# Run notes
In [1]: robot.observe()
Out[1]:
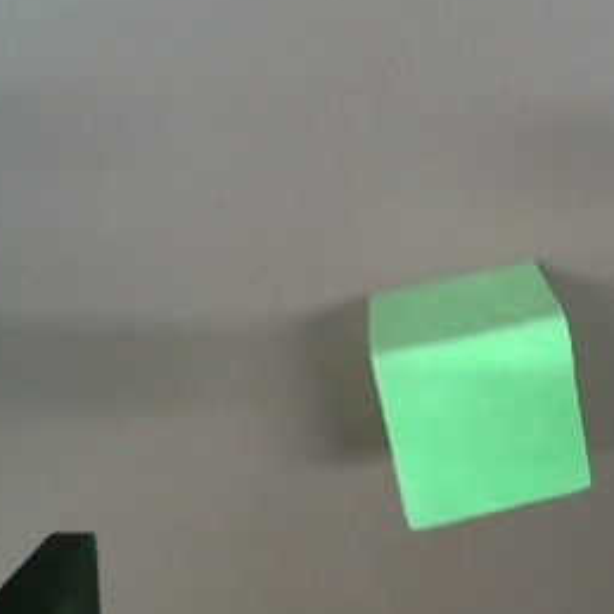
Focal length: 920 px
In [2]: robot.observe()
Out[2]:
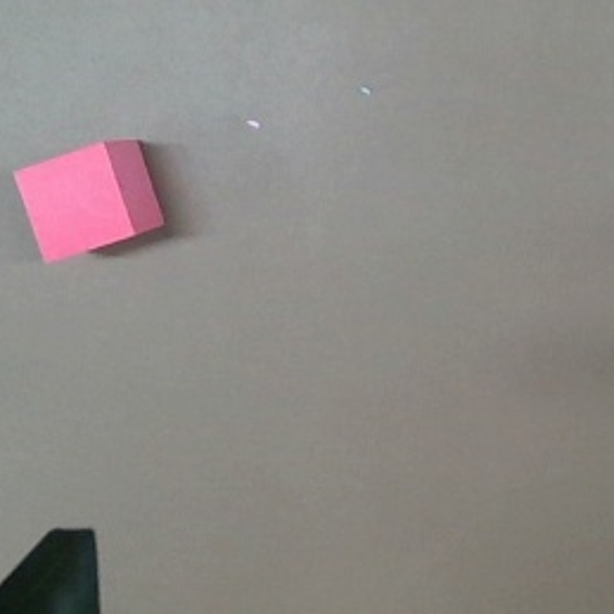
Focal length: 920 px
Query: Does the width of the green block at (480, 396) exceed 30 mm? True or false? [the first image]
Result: True
